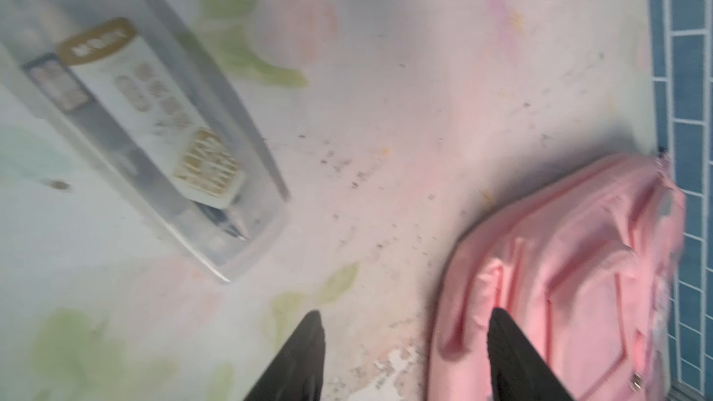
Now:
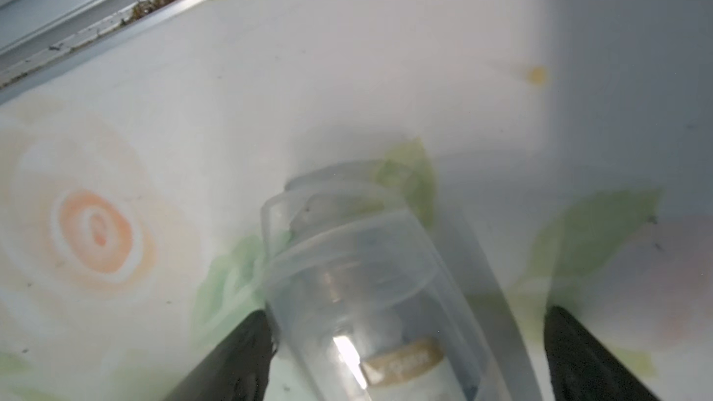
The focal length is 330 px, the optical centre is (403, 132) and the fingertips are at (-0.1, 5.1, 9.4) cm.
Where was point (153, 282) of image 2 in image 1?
out of view
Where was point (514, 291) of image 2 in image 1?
[198, 30]
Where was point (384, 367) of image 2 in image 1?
[85, 44]
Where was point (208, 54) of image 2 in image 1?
out of view
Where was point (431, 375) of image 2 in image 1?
[129, 49]
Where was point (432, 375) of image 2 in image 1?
[131, 49]
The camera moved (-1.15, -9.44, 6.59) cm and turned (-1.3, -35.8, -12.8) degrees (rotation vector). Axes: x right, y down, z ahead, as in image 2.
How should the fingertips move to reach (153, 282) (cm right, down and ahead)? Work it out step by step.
Match in image 1: out of view, so can't triangulate
Depth ≈ 9.8 cm
Right of the camera ≈ -7.4 cm
Down from the camera ≈ 4.1 cm
From the fingertips = (right, down, depth) − fingertips = (-7.4, 4.1, 9.8) − (-0.1, 5.1, 9.4) = (-7.3, -1.0, 0.4) cm
If I closed now, would that point be between the fingertips? no
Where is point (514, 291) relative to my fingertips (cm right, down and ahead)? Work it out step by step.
Match in image 1: (198, 30)
Lens distortion: small
Without the rotation = (198, 30) rotated by (1.3, 35.8, 12.8) degrees = (448, 20)
Parallax in y = 20 − 291 = -271 px
Pixels from centre = 20 − 132 = -112 px
Depth = (focal length × move down − pixels from centre × move ahead) / parallax = (330 × (-9.44) − (-112) × 6.59) / (-271) = (-3115.2 − (-738.08)) / (-271) = -2377.12 / (-271) = 8.8 cm
Right of the camera ≈ 3.0 cm
Down from the camera ≈ 3.9 cm
From the fingertips = (right, down, depth) − fingertips = (3.0, 3.9, 8.8) − (-0.1, 5.1, 9.4) = (3.1, -1.2, -0.6) cm
If I closed now, would that point be between the fingertips? maybe
